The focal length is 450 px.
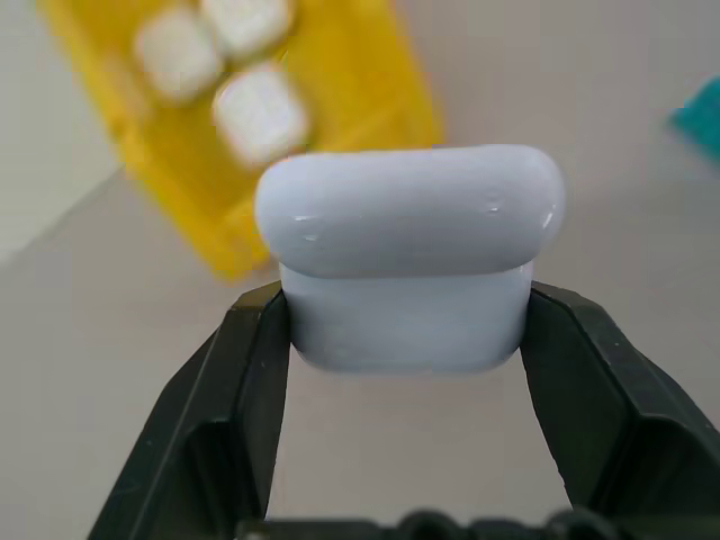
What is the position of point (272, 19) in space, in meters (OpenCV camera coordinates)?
(-0.044, -0.131, 0.226)

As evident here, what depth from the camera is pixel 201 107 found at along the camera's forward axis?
0.23m

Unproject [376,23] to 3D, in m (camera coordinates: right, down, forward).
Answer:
(0.007, -0.093, 0.163)

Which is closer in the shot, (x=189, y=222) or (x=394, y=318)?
(x=394, y=318)

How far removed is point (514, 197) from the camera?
0.07m

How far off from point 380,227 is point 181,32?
224mm

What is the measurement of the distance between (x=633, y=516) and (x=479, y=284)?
0.139 ft

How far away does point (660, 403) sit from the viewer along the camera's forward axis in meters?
0.06

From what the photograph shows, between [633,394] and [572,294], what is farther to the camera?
[572,294]

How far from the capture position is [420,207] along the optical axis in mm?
69

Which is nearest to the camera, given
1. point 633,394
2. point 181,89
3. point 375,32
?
point 633,394

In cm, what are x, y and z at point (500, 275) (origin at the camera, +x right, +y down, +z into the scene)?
(2.6, 0.0, 8.1)

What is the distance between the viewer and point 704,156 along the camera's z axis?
0.20 m

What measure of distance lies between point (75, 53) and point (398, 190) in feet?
0.58

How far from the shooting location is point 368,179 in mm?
71

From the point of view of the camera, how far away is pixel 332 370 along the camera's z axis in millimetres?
94

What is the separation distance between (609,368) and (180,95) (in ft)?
0.77

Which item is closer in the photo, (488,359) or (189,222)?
(488,359)

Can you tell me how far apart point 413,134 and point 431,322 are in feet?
0.38

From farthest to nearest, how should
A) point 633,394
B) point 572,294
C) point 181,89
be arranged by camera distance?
point 181,89 > point 572,294 > point 633,394

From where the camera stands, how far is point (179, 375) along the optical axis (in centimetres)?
6.7

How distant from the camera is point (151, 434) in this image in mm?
61

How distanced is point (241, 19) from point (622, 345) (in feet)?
0.79
